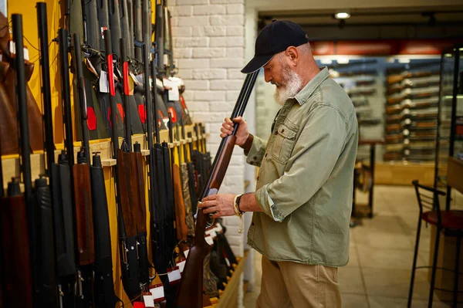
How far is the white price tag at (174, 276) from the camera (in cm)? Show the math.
Opposite edges: (167, 276), (180, 272)
Actual size ≈ 7.1 cm
Size in the image = √((180 − 167)² + (276 − 272)²) = 14 px
Focal length ≈ 430 px
Distance = focal length × actual size ÷ size in the image = 430 × 7.1 ÷ 14 = 218.1 cm
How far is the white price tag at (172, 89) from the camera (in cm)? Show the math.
Opposite edges: (171, 77), (171, 101)
Actual size ≈ 15.6 cm
Size in the image = 101 − 77 = 24 px
Distance = focal length × actual size ÷ size in the image = 430 × 15.6 ÷ 24 = 279.5 cm
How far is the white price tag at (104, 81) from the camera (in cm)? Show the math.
Opposite edges: (102, 70), (104, 93)
Actual size ≈ 10.1 cm
Size in the image = √((104 − 102)² + (93 − 70)²) = 23 px
Distance = focal length × actual size ÷ size in the image = 430 × 10.1 ÷ 23 = 188.8 cm
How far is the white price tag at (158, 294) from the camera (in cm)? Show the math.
Opposite edges: (157, 284), (157, 302)
Actual size ≈ 8.5 cm
Size in the image = 302 − 284 = 18 px
Distance = focal length × actual size ÷ size in the image = 430 × 8.5 ÷ 18 = 203.1 cm
